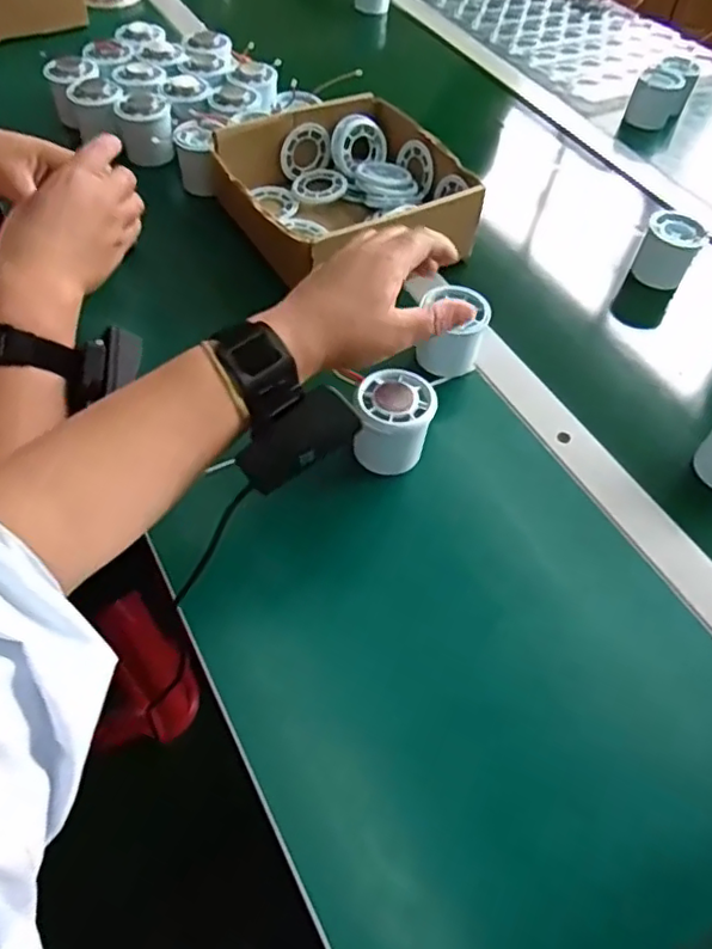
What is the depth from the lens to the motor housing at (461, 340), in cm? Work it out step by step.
Opposite edges: (450, 285), (450, 380)
Real size across the line of sight ≈ 7.9 cm
Size in the image = 380 − 285 = 95 px
Focal length ≈ 670 px
Distance from the camera = focal length × real size / size in the image = 670 × 7.9 / 95 = 55.7 cm
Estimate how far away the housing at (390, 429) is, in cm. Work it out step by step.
Opposite edges: (393, 368), (393, 476)
Real size across the line of sight ≈ 7.6 cm
Size in the image = 476 − 368 = 108 px
Distance from the camera = focal length × real size / size in the image = 670 × 7.6 / 108 = 47.1 cm
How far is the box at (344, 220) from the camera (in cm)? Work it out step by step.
Opposite edges: (214, 189), (485, 189)
Real size across the line of sight ≈ 25.6 cm
Size in the image = 485 − 214 = 271 px
Distance from the camera = focal length × real size / size in the image = 670 × 25.6 / 271 = 63.3 cm
